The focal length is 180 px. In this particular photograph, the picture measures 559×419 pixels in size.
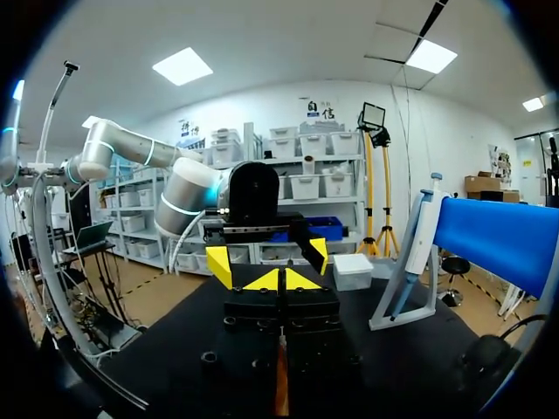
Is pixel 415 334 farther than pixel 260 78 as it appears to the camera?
No

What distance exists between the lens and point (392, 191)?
2135 mm

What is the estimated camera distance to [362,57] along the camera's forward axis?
1544 millimetres

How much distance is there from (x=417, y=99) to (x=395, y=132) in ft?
2.86

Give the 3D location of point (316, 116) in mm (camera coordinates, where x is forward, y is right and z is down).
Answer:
(2233, 443, -1171)

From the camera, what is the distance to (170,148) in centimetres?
58.2

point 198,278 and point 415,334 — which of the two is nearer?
point 415,334

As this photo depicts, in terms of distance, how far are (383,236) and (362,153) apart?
112.0 cm

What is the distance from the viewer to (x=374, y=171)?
2.13m

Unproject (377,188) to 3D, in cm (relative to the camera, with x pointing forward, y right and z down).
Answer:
(213.4, 120.6, -20.9)

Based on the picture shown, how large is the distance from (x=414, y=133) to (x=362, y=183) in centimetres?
126.5

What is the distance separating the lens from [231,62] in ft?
5.47

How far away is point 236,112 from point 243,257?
2002 millimetres

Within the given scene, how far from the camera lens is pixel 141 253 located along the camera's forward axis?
228.1 centimetres

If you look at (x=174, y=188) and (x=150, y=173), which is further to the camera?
(x=150, y=173)

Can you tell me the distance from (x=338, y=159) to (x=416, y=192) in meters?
1.39

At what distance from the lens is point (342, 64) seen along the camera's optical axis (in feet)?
5.74

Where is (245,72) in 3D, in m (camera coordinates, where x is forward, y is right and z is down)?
(1.925, -0.490, -1.735)

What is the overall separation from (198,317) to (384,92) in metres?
3.09

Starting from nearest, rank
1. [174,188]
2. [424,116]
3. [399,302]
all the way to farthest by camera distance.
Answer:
[399,302] → [174,188] → [424,116]

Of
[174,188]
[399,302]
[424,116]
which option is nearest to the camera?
[399,302]

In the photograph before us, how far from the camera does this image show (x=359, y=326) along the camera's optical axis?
301 mm

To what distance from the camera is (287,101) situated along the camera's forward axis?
7.450ft
